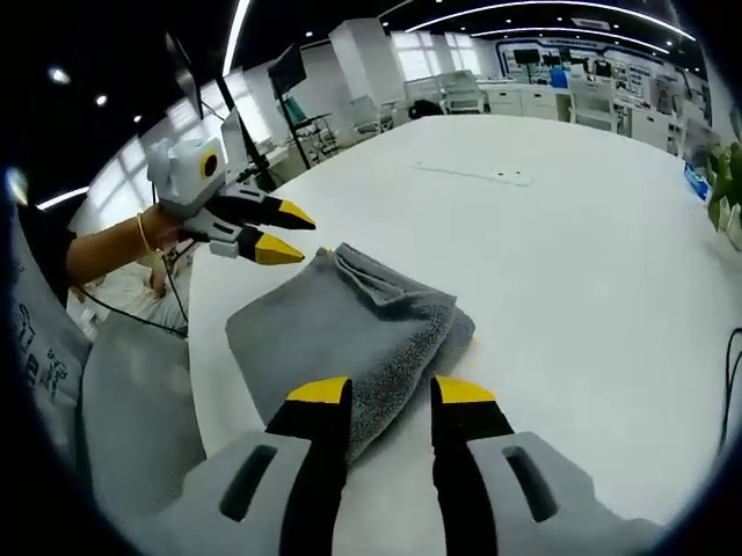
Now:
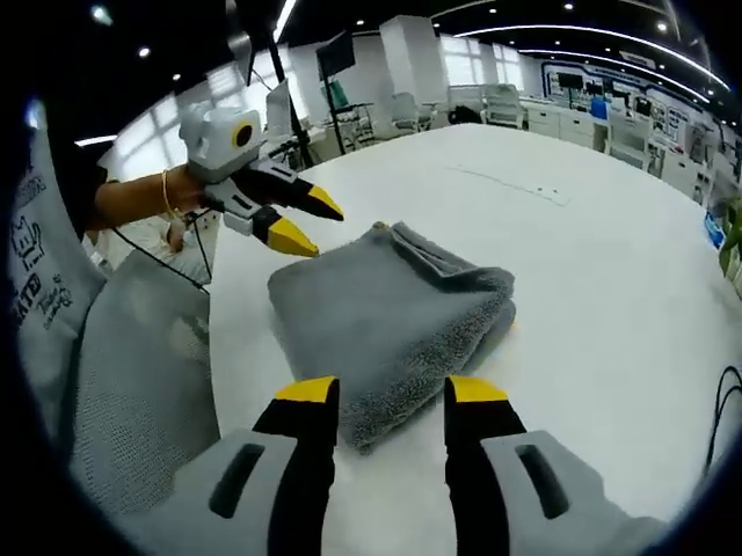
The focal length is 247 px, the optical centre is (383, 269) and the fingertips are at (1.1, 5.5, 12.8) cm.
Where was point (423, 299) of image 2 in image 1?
[365, 330]
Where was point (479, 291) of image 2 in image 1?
[414, 319]
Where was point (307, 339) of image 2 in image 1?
[269, 380]
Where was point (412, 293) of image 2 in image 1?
[356, 322]
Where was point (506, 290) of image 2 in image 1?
[442, 316]
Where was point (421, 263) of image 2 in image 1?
[360, 291]
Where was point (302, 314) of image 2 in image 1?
[260, 354]
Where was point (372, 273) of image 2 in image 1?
[320, 304]
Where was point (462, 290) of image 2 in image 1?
[398, 318]
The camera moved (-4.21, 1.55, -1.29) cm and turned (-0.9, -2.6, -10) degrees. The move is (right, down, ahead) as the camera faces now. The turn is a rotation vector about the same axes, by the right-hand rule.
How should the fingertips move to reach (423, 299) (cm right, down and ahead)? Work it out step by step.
Same point in image 1: (365, 330)
Lens distortion: small
Corrected for the turn = (365, 330) rotated by (0.9, 2.6, 10) degrees = (366, 323)
Parallax in x = 366 − 423 = -57 px
Pixels from centre = 366 − 383 = -17 px
Depth = (focal length × move right − pixels from centre × move ahead) ÷ parallax = (247 × (-4.21) − (-17) × (-1.29)) ÷ (-57) = (-1039.87 − 21.93) ÷ (-57) = -1061.8 ÷ (-57) = 18.6 cm
Right of the camera = (x − centre x) × depth ÷ focal length = (423 − 383) × 18.6 ÷ 247 = 3.0 cm
Down from the camera = (y − centre y) × depth ÷ focal length = (299 − 269) × 18.6 ÷ 247 = 2.3 cm
Offset = (right, down, depth) − fingertips = (3.0, 2.3, 18.6) − (1.1, 5.5, 12.8) = (1.9, -3.2, 5.8) cm
Is that point where the fingertips would close? no
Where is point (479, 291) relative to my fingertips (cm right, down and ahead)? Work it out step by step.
Same point in image 1: (414, 319)
Lens distortion: too large to triangulate
Depth by eye ≈ 16.8 cm
Right of the camera ≈ 6.9 cm
Down from the camera ≈ 1.6 cm
Offset = (right, down, depth) − fingertips = (6.9, 1.6, 16.8) − (1.1, 5.5, 12.8) = (5.8, -3.9, 4.0) cm
Is that point where the fingertips would close? no
